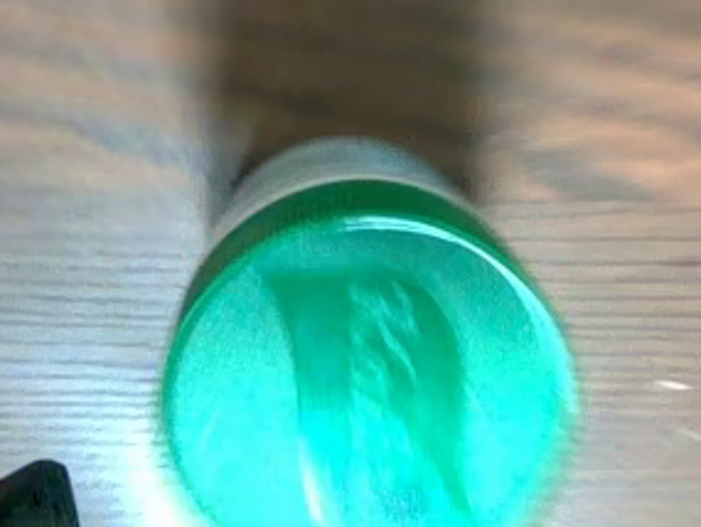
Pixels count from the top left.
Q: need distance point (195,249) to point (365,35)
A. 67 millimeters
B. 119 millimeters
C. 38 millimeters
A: A
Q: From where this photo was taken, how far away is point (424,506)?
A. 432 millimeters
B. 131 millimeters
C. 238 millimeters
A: B
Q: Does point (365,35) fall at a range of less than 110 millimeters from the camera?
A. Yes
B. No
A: B
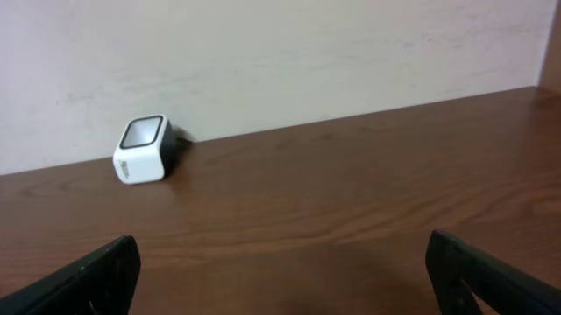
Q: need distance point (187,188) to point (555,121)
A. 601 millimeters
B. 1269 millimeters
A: A
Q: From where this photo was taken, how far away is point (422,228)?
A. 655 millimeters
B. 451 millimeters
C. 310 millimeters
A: C
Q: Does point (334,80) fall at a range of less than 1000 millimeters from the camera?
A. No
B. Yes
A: B
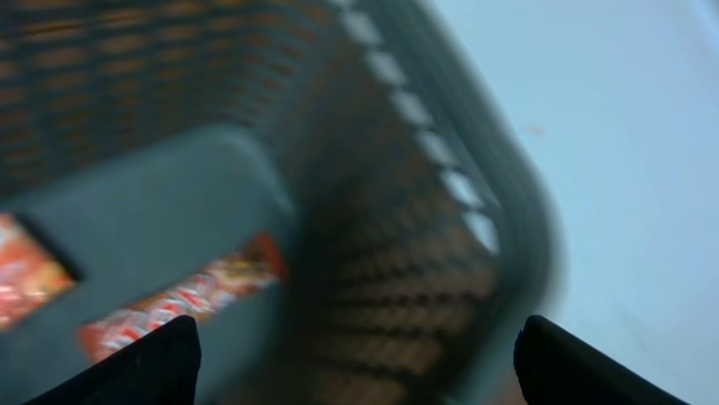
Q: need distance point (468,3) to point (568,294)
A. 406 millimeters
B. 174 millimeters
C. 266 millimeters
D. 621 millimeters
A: A
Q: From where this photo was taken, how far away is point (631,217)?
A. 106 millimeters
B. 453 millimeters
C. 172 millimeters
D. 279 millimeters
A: B
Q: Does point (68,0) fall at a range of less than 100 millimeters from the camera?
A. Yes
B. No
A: B
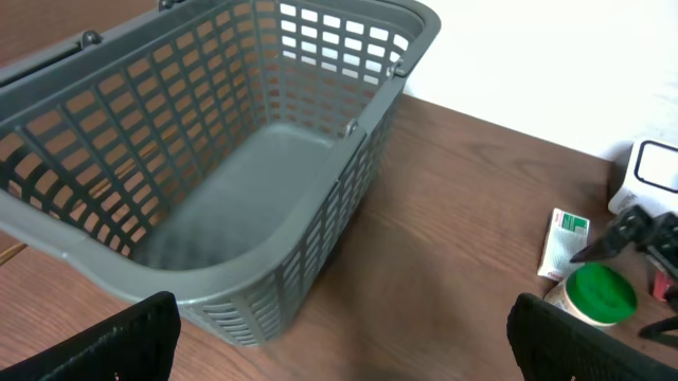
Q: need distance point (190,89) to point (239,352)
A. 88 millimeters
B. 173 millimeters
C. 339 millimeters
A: C
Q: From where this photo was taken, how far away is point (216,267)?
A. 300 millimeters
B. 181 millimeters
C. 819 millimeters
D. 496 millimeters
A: B
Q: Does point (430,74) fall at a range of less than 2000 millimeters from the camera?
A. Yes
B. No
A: A
